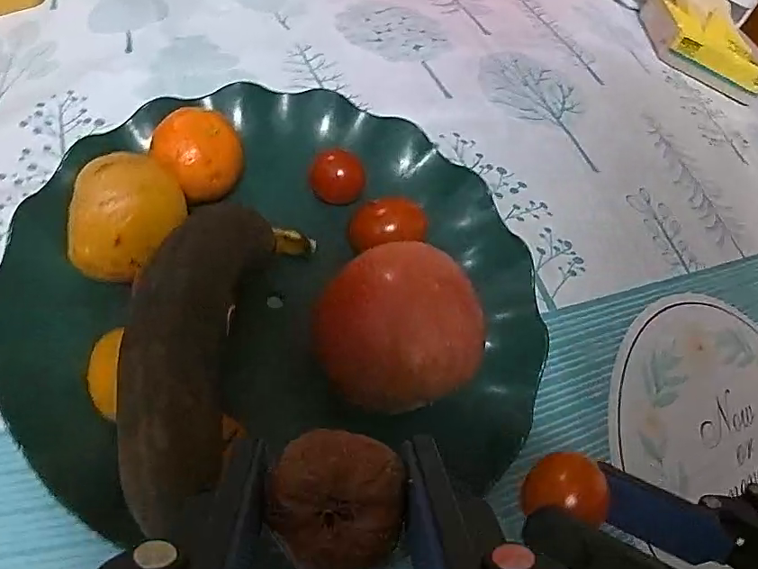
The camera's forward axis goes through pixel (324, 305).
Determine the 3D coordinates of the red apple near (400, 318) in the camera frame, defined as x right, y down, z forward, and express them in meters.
(0.024, 0.002, 0.178)
